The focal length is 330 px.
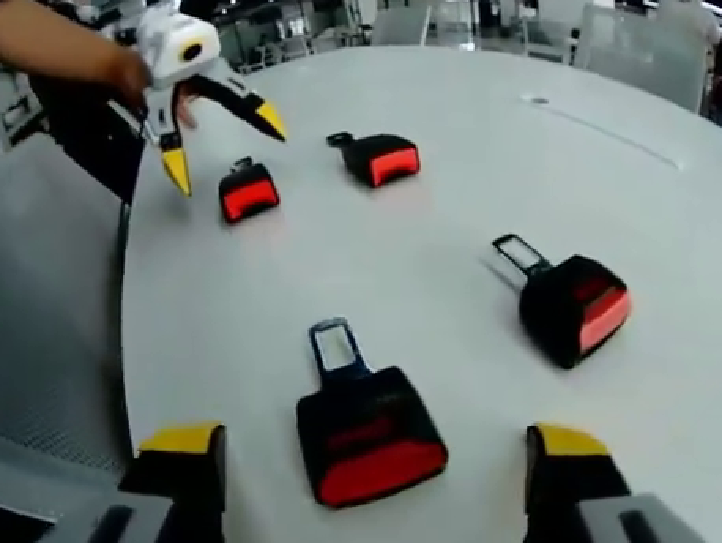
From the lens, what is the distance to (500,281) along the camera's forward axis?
0.18 metres

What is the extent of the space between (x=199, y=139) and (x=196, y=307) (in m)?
0.48

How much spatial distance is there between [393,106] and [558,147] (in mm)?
258

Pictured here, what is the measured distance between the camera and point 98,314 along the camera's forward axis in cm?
22.8

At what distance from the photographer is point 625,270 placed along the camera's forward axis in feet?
0.55

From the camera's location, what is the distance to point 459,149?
31.8cm

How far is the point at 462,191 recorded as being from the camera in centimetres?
25.6

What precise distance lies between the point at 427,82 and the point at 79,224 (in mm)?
630

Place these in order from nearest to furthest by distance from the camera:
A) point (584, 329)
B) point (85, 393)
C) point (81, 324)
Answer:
point (584, 329), point (85, 393), point (81, 324)

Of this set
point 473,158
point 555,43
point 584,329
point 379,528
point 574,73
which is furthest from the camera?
point 555,43

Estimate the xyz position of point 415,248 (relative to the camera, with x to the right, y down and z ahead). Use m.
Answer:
(0.035, -0.015, 0.214)

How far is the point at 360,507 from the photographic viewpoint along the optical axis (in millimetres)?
107

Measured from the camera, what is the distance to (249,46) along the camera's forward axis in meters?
5.09

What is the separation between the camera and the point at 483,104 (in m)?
0.43

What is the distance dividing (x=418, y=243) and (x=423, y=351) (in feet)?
0.27

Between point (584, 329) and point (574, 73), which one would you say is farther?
point (574, 73)

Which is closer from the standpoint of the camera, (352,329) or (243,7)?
(352,329)

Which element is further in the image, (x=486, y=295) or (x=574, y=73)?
(x=574, y=73)

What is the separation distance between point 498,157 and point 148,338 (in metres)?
0.34

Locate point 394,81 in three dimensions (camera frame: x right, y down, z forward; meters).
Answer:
(0.071, -0.400, 0.617)

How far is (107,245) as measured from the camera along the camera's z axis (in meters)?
0.31

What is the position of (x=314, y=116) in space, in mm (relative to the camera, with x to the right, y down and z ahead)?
(-74, -249, 489)

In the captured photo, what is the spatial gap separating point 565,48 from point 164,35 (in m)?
3.65
